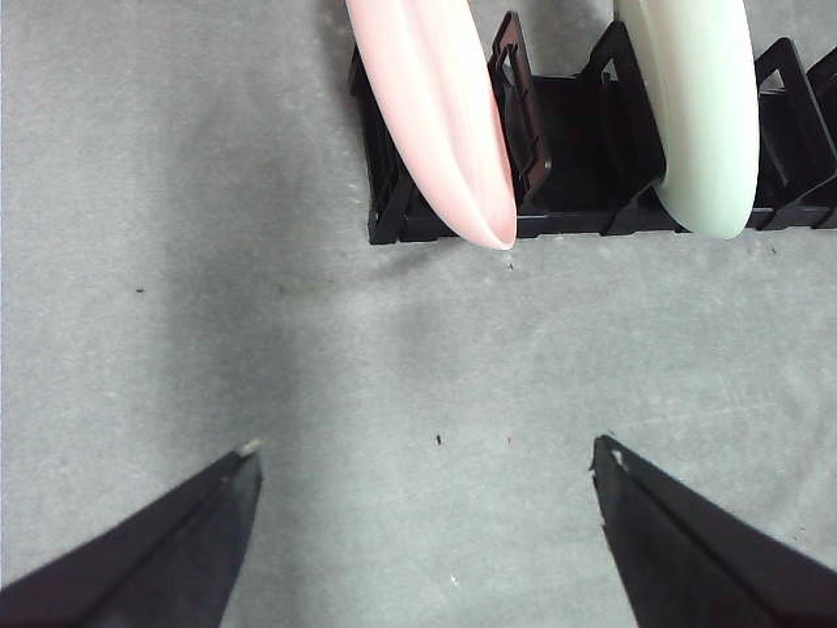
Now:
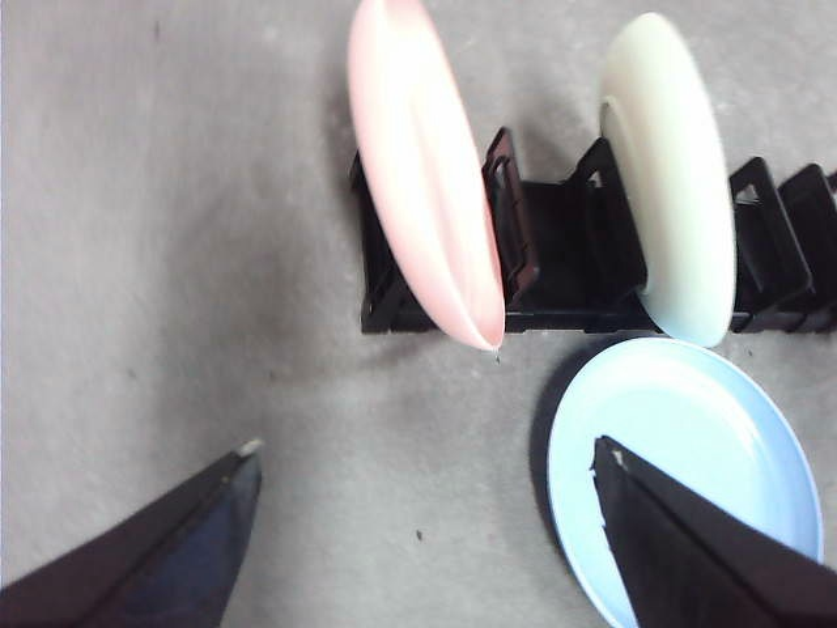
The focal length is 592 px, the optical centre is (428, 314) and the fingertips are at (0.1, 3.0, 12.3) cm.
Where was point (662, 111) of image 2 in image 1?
out of view
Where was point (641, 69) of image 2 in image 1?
out of view
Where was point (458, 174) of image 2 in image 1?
[463, 69]
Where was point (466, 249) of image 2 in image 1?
[474, 150]
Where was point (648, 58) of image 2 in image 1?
out of view
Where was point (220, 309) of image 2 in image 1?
[223, 223]
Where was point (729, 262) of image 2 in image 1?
[751, 153]
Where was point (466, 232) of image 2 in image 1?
[474, 132]
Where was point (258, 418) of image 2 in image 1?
[269, 331]
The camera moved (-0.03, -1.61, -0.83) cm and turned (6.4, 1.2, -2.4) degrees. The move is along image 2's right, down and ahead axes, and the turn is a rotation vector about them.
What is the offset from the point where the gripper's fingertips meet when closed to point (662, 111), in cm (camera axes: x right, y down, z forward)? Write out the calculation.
In image 1: out of view, so can't triangulate
Depth by eye ≈ 29.3 cm
Right of the camera = (x - centre x) * depth / focal length = (662 - 428) * 29.3 / 592 = 11.6 cm
Down from the camera = (y - centre y) * depth / focal length = (111 - 314) * 29.3 / 592 = -10.0 cm
From the fingertips = (right, down, depth) - fingertips = (11.6, -10.0, 29.3) - (0.1, 3.0, 12.3) = (11.5, -13.0, 17.0) cm
Between the fingers? no
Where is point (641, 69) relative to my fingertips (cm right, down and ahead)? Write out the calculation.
In image 1: out of view, so can't triangulate
Depth by eye ≈ 30.8 cm
Right of the camera ≈ 11.0 cm
Down from the camera ≈ -12.6 cm
From the fingertips = (right, down, depth) - fingertips = (11.0, -12.6, 30.8) - (0.1, 3.0, 12.3) = (10.9, -15.6, 18.5) cm
Between the fingers? no
